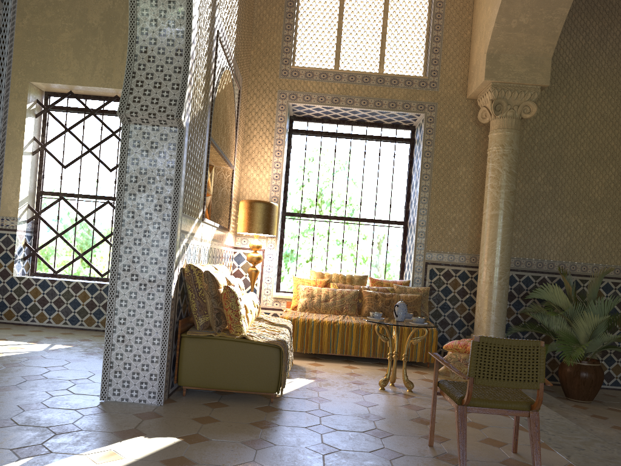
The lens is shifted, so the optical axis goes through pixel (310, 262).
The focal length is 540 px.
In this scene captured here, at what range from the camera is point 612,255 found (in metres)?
11.0

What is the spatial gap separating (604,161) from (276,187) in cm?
675

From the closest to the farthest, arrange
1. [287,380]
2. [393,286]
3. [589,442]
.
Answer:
[589,442] < [287,380] < [393,286]

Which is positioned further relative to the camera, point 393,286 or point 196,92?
point 393,286

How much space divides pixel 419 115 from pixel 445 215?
2160mm

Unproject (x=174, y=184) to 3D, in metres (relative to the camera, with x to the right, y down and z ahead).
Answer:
(-1.51, -0.87, 5.96)

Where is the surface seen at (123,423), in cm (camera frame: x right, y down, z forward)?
(-183, 157, 525)

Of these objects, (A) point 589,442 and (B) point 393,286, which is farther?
(B) point 393,286

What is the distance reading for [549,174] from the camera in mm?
11022

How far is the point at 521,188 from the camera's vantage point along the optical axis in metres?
11.0

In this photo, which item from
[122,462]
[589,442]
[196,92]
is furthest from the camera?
[196,92]

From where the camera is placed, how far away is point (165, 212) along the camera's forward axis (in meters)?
5.98

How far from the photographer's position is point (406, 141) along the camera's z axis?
11961 millimetres

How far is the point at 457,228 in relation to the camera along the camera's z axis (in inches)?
433

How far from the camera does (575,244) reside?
11.0 m

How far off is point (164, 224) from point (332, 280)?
205 inches

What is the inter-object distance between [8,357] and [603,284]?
10931 mm

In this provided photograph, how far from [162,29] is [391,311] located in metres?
6.35

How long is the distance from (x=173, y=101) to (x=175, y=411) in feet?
11.1

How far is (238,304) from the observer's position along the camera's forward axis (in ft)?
21.5

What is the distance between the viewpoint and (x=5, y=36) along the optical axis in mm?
2513

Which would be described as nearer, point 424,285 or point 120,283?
point 120,283

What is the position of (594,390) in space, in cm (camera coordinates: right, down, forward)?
(500, 224, 946)
